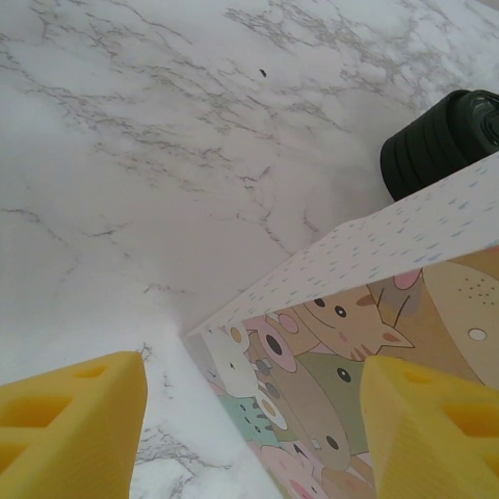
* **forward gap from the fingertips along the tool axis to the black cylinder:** 233 mm
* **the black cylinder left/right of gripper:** Right
